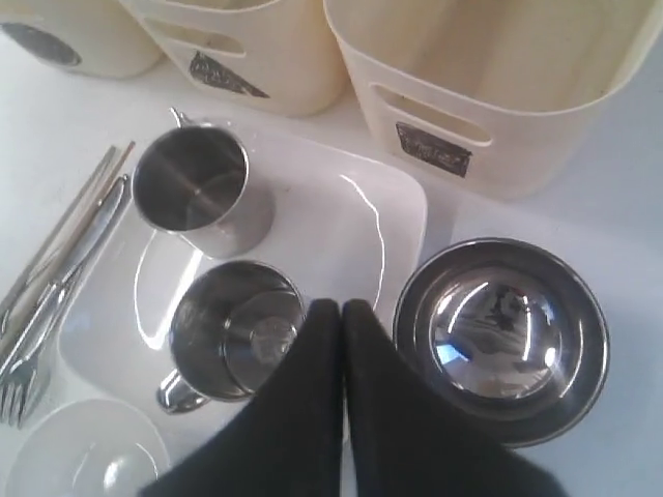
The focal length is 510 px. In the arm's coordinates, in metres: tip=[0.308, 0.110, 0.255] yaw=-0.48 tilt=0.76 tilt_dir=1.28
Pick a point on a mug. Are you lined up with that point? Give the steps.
Mug: pixel (236, 332)
Going straight down, the gripper lands at: (383, 411)
Offset right in the image ~ -0.103 m
Offset up in the image ~ 0.052 m
Image right, in the arm's axes = (cos(yaw), sin(yaw)) = (cos(-0.48), sin(-0.48)) = (0.887, -0.462)
Image up, in the arm's axes = (-sin(yaw), cos(yaw)) = (0.462, 0.887)
Move = offset right * image right + offset up * image up = -0.103 * (0.887, -0.462) + 0.052 * (0.462, 0.887) = (-0.067, 0.094) m
Goal = tip + move = (0.308, 0.110) + (-0.067, 0.094) = (0.241, 0.204) m
Length of the move = sqrt((-0.067)**2 + 0.094**2) = 0.115 m
Lined up (within 0.02 m)? 0.115 >= 0.02, so no
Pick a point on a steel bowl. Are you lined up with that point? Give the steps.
Steel bowl: pixel (502, 337)
Going straight down, the gripper lands at: (383, 411)
Offset right in the image ~ 0.078 m
Offset up in the image ~ 0.044 m
Image right, in the arm's axes = (cos(yaw), sin(yaw)) = (cos(-0.48), sin(-0.48)) = (0.887, -0.462)
Image up, in the arm's axes = (-sin(yaw), cos(yaw)) = (0.462, 0.887)
Move = offset right * image right + offset up * image up = 0.078 * (0.887, -0.462) + 0.044 * (0.462, 0.887) = (0.090, 0.003) m
Goal = tip + move = (0.308, 0.110) + (0.090, 0.003) = (0.398, 0.113) m
Length of the move = sqrt(0.090**2 + 0.003**2) = 0.090 m
Lined up (within 0.02 m)? 0.090 >= 0.02, so no
